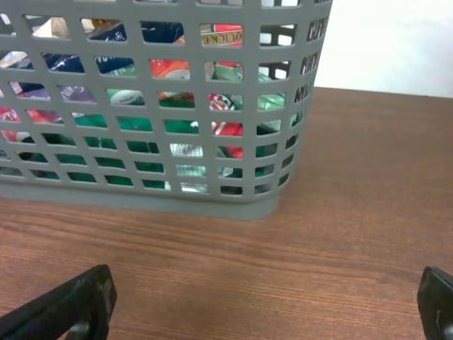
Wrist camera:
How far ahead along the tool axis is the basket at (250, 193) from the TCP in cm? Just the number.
17.3

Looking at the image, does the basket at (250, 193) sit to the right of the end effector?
nope

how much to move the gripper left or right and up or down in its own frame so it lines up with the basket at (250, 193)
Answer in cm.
left by 1.6 and down by 6.4

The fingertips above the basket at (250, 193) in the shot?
nope

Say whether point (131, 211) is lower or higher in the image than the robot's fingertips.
higher

